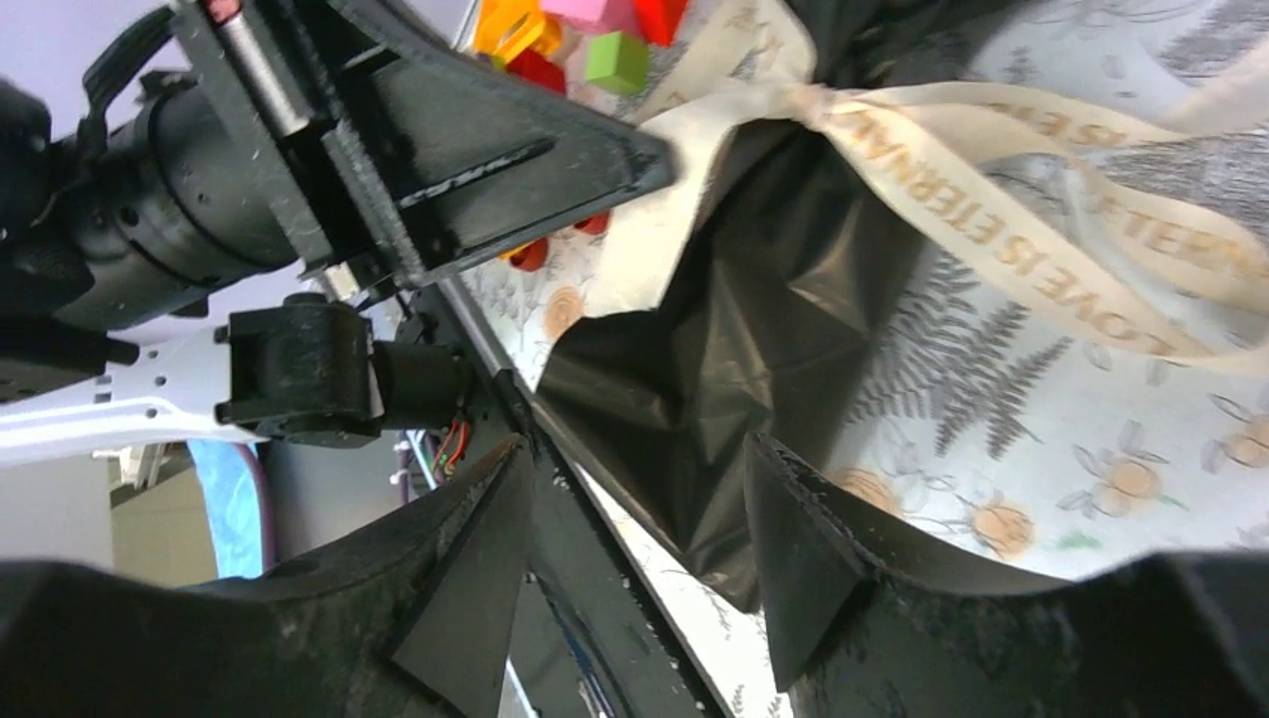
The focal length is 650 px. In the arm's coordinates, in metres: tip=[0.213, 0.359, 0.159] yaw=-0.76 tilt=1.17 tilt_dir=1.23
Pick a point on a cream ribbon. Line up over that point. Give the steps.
Cream ribbon: at (913, 135)
Spot straight below the gripper: (904, 444)
Gap right in the picture ≈ 0.036 m
Gap up in the picture ≈ 0.095 m
Picture right, in the arm's axes = (cos(yaw), sin(yaw)) = (cos(-0.76), sin(-0.76)) = (0.725, -0.689)
Picture up, in the arm's axes = (-sin(yaw), cos(yaw)) = (0.689, 0.725)
Move = gap right × picture right + gap up × picture up = 0.036 × (0.725, -0.689) + 0.095 × (0.689, 0.725) = (0.092, 0.044) m
New position = tip + move = (0.213, 0.359) + (0.092, 0.044) = (0.305, 0.403) m
Length of the move = √(0.092² + 0.044²) = 0.102 m
Lined up before the move (within 0.02 m)? 0.102 ≥ 0.02, so no
